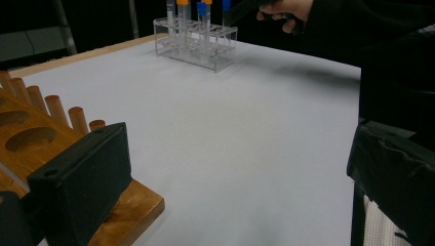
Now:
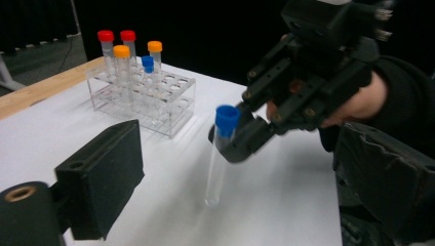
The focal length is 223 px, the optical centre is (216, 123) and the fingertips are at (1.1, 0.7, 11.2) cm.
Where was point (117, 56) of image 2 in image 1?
[178, 3]
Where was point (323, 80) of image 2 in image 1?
out of view
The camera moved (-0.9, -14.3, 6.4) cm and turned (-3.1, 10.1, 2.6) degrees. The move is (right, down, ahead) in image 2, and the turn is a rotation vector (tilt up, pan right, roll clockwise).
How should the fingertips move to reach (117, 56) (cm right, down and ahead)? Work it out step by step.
Same point in image 1: (178, 3)
Lens distortion: small
Without the rotation = (178, 3) rotated by (3.1, -10.1, -2.6) degrees = (128, -17)
Parallax in y = -17 − 56 = -73 px
Pixels from centre = -17 − 123 = -140 px
Depth = (focal length × move down − pixels from centre × move ahead) / parallax = (223 × (-14.3) − (-140) × 6.4) / (-73) = (-3188.9 − (-896)) / (-73) = -2292.9 / (-73) = 31.4 cm
Right of the camera ≈ -14.1 cm
Down from the camera ≈ -9.4 cm
From the fingertips = (right, down, depth) − fingertips = (-14.1, -9.4, 31.4) − (1.1, 0.7, 11.2) = (-15.2, -10.1, 20.2) cm
Between the fingers? no
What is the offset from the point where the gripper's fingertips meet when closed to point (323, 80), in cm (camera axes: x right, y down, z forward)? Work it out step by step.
Same point in image 1: out of view, so can't triangulate
Estimated depth ≈ 16.1 cm
Right of the camera = (x − centre x) × depth / focal length = (323 − 216) × 16.1 / 223 = 7.7 cm
Down from the camera = (y − centre y) × depth / focal length = (80 − 123) × 16.1 / 223 = -3.1 cm
From the fingertips = (right, down, depth) − fingertips = (7.7, -3.1, 16.1) − (1.1, 0.7, 11.2) = (6.6, -3.8, 4.9) cm
Between the fingers? no
